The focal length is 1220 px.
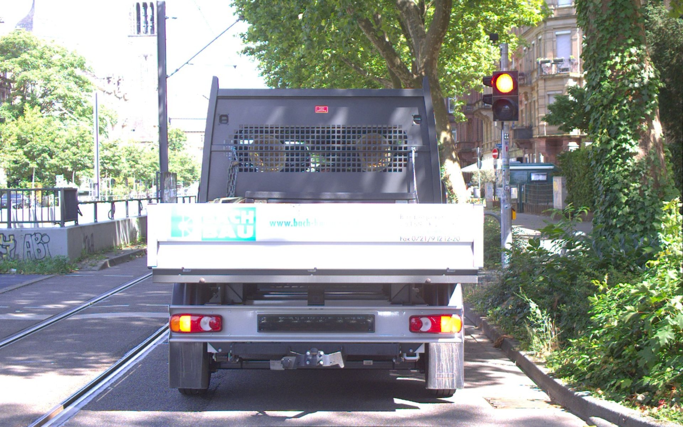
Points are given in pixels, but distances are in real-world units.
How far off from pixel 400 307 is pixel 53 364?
3469 millimetres

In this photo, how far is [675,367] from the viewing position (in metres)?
7.73

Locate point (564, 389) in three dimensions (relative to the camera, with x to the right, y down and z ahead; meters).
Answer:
(1.62, 1.29, 8.79)

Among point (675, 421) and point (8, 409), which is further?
point (8, 409)

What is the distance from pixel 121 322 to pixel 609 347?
6471 mm

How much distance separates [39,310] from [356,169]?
656cm

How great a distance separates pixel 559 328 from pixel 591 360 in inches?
96.9

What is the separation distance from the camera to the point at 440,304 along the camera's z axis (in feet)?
27.0

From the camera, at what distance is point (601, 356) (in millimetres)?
9097

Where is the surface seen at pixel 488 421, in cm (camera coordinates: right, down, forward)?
(98, 137, 795)

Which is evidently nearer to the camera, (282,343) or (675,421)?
(675,421)

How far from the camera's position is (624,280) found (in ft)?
33.4

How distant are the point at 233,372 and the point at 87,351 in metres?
2.96

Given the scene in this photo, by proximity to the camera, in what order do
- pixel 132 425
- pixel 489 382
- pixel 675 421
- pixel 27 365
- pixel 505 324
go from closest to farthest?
1. pixel 675 421
2. pixel 132 425
3. pixel 489 382
4. pixel 27 365
5. pixel 505 324

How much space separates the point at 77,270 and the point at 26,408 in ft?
44.3

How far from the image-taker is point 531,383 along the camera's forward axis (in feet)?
31.0

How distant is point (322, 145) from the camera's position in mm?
9918

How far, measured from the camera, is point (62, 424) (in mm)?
7950

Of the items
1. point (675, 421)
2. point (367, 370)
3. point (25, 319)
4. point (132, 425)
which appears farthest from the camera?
point (25, 319)

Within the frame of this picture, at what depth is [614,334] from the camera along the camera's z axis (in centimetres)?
819

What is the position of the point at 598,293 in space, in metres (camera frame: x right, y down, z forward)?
(2.25, 0.73, 10.60)

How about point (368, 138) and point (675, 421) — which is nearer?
point (675, 421)

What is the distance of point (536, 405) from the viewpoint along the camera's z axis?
341 inches
